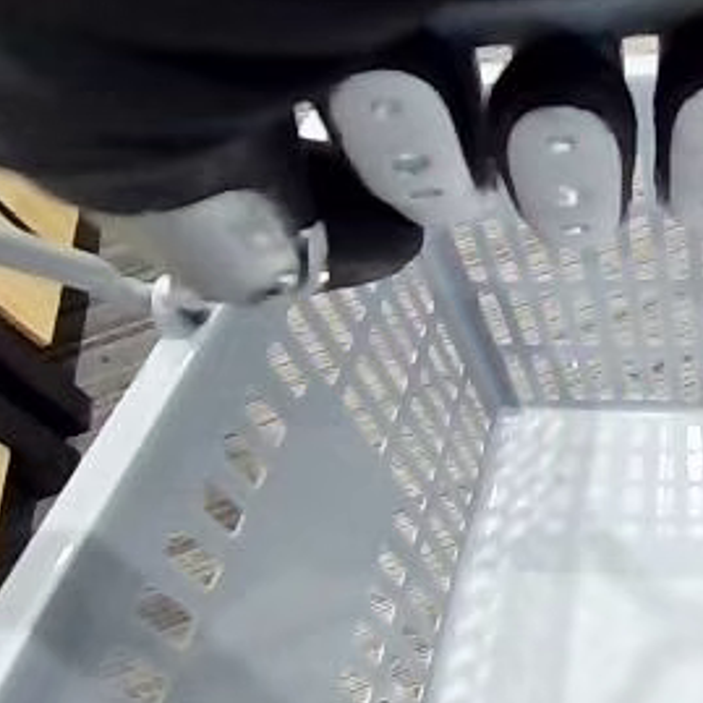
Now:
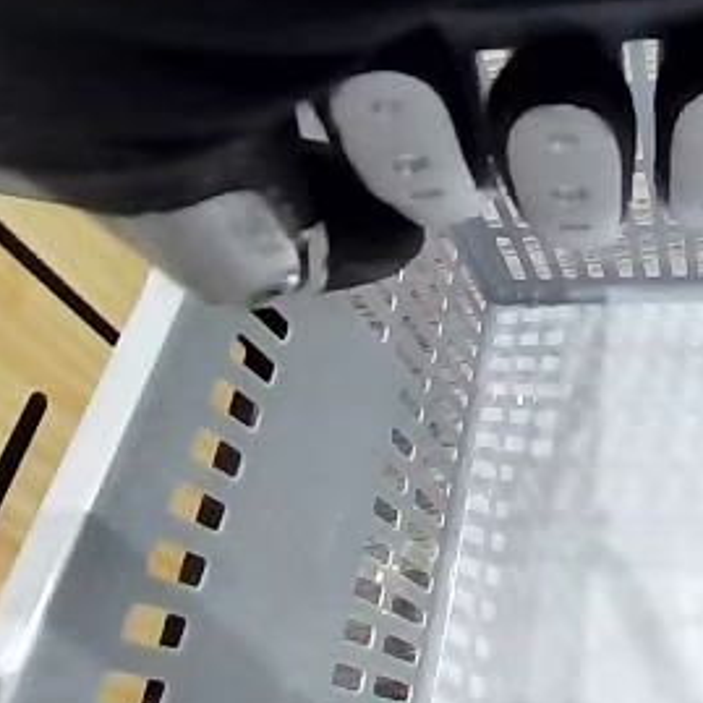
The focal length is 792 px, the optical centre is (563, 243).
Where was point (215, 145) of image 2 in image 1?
on the gripper
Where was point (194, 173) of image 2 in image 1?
on the gripper
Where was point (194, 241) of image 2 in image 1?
on the gripper
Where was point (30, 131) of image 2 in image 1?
on the gripper
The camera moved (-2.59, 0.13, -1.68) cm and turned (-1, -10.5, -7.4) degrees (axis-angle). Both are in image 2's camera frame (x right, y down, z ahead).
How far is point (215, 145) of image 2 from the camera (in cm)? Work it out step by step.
Match in image 1: it moves with the camera, so can't triangulate
Depth ~ 7.0 cm
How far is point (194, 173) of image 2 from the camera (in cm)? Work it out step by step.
Match in image 1: it moves with the camera, so can't triangulate
Depth ~ 7.3 cm
